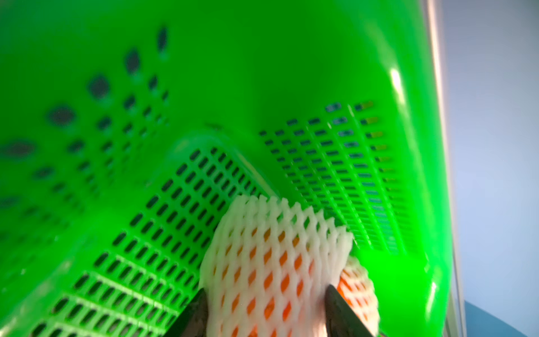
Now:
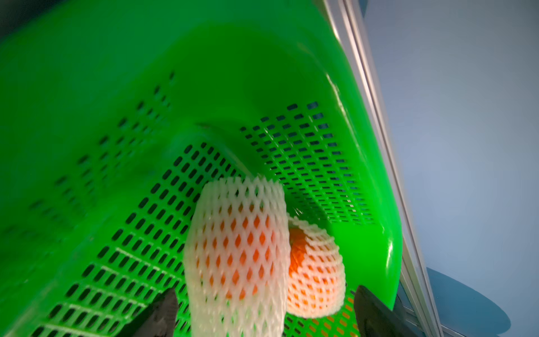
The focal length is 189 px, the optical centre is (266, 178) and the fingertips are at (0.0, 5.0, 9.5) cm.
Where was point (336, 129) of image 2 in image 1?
[391, 139]
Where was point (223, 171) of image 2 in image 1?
[236, 182]
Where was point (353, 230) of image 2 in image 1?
[387, 261]
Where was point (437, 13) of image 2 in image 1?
out of view
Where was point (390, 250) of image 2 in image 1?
[433, 290]
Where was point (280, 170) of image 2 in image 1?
[304, 184]
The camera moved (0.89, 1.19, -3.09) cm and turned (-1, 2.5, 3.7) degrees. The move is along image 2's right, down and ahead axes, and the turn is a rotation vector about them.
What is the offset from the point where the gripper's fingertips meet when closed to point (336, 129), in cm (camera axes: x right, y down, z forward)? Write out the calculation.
In image 1: (391, 139)
Lens distortion: small
Corrected for the turn = (391, 139) rotated by (1, -2.5, -3.7) degrees = (377, 129)
Shift in x = 377 - 336 = 41 px
Pixels from centre = 377 - 266 = 111 px
Depth = (focal length * move right - pixels from centre * move ahead) / shift = (189 * 0.89 - 111 * (-3.09)) / 41 = (168.21 - (-342.99)) / 41 = 511.2 / 41 = 12.5 cm
Right of the camera: about 4.7 cm
Down from the camera: about -3.0 cm
From the fingertips = (right, down, depth) - fingertips = (4.7, -3.0, 12.5) - (0.0, 5.0, 9.5) = (4.7, -8.0, 3.0) cm
Between the fingers? no
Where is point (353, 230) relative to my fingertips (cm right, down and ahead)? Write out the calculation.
In image 1: (387, 261)
Lens distortion: small
Corrected for the turn = (387, 261) rotated by (1, -2.5, -3.7) degrees = (380, 248)
Shift in x = 380 - 353 = 27 px
Pixels from centre = 380 - 266 = 114 px
Depth = (focal length * move right - pixels from centre * move ahead) / shift = (189 * 0.89 - 114 * (-3.09)) / 27 = (168.21 - (-352.26)) / 27 = 520.47 / 27 = 19.3 cm
Right of the camera: about 8.9 cm
Down from the camera: about 5.0 cm
From the fingertips = (right, down, depth) - fingertips = (8.9, 5.0, 19.3) - (0.0, 5.0, 9.5) = (8.9, 0.0, 9.8) cm
Between the fingers? no
